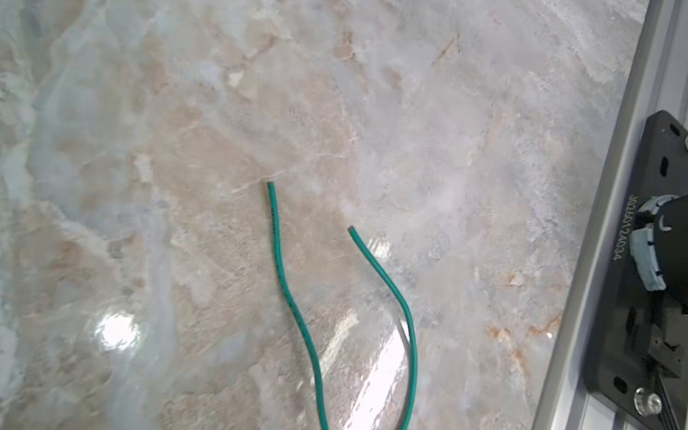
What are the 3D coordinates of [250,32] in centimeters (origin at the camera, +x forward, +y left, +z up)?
(19.2, 4.2, 7.7)

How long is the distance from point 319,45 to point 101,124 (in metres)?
0.099

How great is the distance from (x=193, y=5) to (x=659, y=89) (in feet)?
1.022

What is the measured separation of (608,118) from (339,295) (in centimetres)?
21.7

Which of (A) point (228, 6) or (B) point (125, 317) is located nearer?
(B) point (125, 317)

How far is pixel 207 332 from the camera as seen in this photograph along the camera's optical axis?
0.157 metres

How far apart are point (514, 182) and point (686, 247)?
93mm

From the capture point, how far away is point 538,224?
0.220 metres

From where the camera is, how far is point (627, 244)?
0.224m

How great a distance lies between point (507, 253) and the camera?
20.9cm

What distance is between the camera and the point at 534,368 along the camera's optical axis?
0.197 meters

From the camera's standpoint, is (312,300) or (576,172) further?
(576,172)

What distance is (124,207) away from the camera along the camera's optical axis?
0.159 m

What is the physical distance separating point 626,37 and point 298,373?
0.316 m

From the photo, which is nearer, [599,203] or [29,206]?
[29,206]

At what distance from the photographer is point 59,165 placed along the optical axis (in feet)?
0.513

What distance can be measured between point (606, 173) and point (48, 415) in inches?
11.71

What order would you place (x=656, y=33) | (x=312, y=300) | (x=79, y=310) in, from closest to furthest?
(x=79, y=310) → (x=312, y=300) → (x=656, y=33)

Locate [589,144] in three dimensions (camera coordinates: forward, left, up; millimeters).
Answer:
(248, -156, 42)

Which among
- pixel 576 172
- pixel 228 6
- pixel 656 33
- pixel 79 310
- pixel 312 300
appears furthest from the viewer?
pixel 656 33

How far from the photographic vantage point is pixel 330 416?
163mm

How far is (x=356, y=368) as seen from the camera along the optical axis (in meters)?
0.171

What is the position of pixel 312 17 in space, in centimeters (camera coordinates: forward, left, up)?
(20.5, 1.4, 9.0)
